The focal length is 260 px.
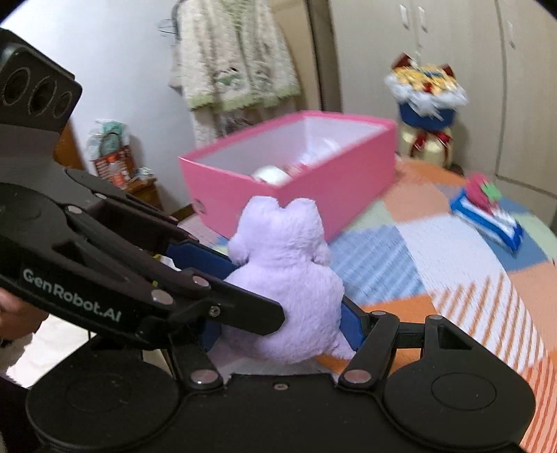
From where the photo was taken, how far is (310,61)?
1058 millimetres

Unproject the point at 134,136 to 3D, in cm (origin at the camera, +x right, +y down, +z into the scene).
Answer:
(-87.5, -64.5, 128.4)

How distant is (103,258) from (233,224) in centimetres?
25.3

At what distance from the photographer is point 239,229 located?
0.492 ft

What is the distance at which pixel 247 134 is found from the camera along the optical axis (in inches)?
16.23

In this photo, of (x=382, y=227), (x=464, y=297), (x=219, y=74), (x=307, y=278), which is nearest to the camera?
(x=307, y=278)

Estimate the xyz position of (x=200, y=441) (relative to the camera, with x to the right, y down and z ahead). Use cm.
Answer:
(-1.5, 3.7, 3.7)

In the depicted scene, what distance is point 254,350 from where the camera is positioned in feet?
0.425

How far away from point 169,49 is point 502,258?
1.810 meters

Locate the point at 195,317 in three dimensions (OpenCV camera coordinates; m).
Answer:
(-0.032, 0.028, 0.090)

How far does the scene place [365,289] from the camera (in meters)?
0.259

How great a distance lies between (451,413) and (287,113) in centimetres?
142.6

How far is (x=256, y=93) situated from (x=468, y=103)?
2.979ft

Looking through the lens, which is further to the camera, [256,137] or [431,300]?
[256,137]

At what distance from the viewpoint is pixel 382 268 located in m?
0.279

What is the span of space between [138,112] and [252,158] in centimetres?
129.1

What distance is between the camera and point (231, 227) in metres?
0.332

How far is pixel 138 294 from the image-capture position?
6.7 centimetres

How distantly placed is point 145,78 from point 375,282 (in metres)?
1.634

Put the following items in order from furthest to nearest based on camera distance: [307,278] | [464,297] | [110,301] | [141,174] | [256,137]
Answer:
[141,174]
[256,137]
[464,297]
[307,278]
[110,301]

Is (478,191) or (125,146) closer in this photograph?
(478,191)

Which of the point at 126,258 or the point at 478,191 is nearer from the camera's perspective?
the point at 126,258

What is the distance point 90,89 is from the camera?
96.2cm
